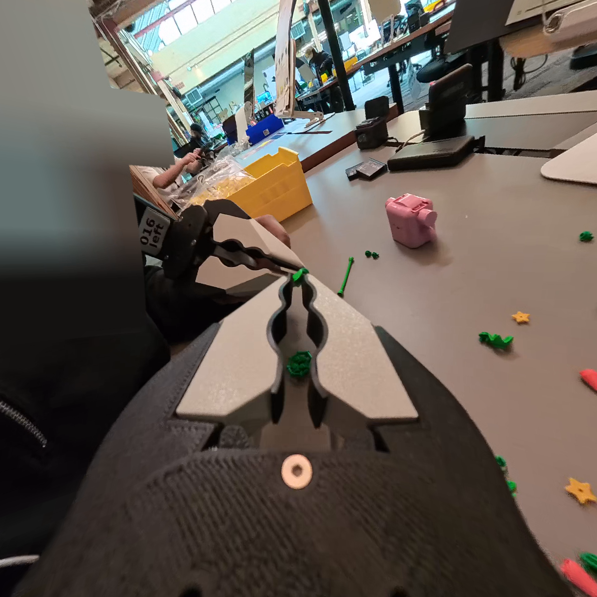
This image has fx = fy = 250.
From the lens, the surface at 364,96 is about 471.9 cm away.
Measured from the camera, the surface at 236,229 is 19.8 cm away.
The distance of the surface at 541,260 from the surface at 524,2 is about 23.7 cm.
